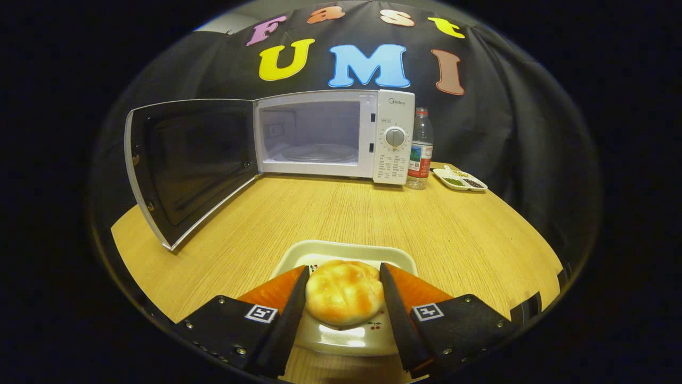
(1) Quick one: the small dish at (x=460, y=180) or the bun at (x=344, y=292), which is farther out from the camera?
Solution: small dish
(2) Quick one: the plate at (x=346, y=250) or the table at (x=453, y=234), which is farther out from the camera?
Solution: table
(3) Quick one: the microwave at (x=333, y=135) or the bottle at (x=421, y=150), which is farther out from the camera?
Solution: microwave
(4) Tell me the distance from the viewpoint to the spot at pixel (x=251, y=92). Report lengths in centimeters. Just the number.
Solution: 63.5
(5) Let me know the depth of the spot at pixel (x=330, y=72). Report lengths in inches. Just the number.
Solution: 22.2
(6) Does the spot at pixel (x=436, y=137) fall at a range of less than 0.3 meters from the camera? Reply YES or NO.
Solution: NO
